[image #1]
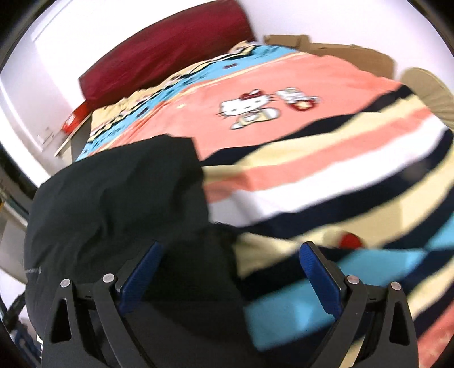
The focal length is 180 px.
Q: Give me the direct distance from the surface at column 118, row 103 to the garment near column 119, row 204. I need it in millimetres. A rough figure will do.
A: Around 1367 millimetres
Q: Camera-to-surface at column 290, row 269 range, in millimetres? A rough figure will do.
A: Around 146 millimetres
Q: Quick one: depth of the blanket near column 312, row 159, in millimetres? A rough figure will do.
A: Around 224 millimetres
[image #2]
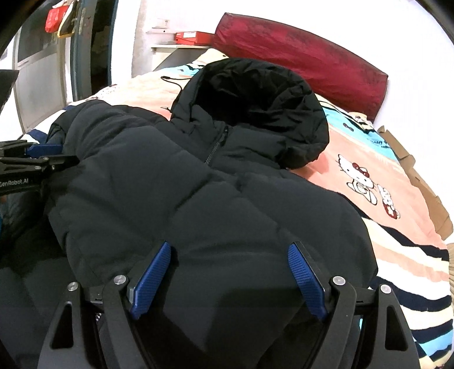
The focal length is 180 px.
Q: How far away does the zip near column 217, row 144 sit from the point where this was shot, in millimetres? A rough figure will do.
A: Around 288 millimetres
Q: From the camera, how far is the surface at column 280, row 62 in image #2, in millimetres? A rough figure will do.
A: Around 1083 millimetres
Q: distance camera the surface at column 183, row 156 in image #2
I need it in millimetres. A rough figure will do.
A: Around 151 millimetres
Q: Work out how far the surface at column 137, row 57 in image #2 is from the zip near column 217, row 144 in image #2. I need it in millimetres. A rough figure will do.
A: Around 1229 millimetres
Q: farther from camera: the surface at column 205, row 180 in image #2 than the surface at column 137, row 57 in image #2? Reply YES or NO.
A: NO
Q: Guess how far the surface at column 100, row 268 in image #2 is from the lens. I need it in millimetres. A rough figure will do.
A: Around 91 millimetres
